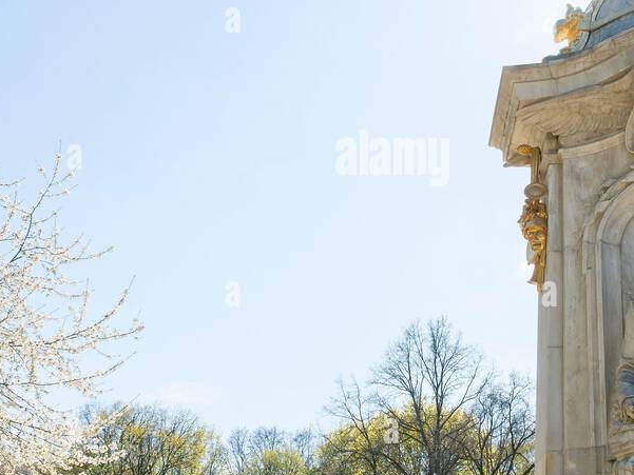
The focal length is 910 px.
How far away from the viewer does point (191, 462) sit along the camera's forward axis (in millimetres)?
43109

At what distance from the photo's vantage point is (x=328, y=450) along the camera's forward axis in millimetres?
33391

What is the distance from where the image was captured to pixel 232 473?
4800 centimetres

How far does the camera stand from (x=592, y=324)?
6646 millimetres

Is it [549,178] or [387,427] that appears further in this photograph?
[387,427]

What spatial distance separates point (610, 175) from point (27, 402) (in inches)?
425

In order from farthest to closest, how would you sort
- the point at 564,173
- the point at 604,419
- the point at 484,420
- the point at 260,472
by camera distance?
the point at 260,472, the point at 484,420, the point at 564,173, the point at 604,419

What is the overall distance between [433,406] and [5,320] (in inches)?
777

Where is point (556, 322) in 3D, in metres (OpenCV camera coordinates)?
(1.88, 0.67, 7.00)

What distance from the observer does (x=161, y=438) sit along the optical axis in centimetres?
4238

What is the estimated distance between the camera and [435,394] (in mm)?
31731

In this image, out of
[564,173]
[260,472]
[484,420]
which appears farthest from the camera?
[260,472]

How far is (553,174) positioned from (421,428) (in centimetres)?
2468

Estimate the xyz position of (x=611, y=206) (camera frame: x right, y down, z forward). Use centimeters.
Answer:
(230, -24, 690)

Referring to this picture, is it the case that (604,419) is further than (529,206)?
No

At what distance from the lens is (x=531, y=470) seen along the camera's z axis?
30.6 meters

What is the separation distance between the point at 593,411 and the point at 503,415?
26013 mm

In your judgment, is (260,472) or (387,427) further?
(260,472)

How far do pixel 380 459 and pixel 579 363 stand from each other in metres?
26.6

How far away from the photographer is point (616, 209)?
6.90 meters

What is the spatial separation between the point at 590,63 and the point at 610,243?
4.83ft

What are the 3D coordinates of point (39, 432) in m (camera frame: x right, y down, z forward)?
(-4.35, 3.08, 14.89)

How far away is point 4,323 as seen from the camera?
14905 mm
